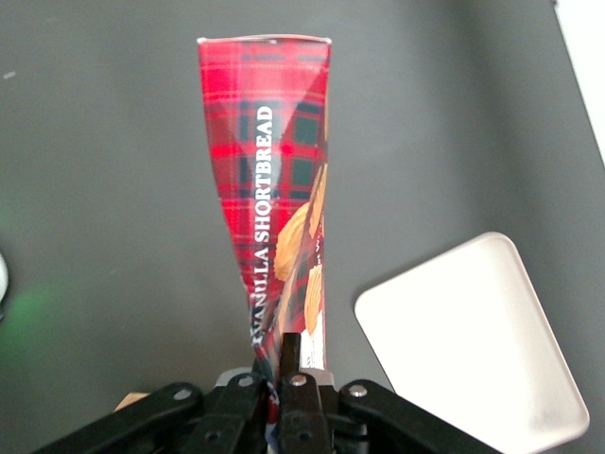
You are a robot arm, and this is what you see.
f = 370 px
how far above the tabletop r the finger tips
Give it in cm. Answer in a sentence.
The tips are 41.9 centimeters up.

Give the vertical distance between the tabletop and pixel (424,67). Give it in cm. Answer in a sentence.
It's 0.0 centimeters up.

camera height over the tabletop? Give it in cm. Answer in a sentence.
The camera is at 57.0 centimeters.

